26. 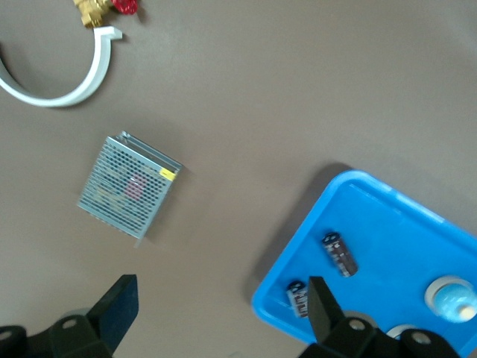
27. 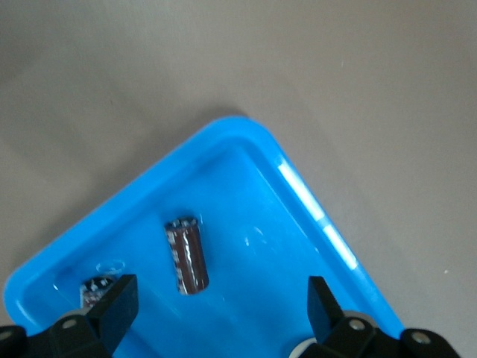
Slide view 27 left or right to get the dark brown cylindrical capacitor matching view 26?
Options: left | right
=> right
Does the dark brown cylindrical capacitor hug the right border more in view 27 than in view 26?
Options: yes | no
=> no
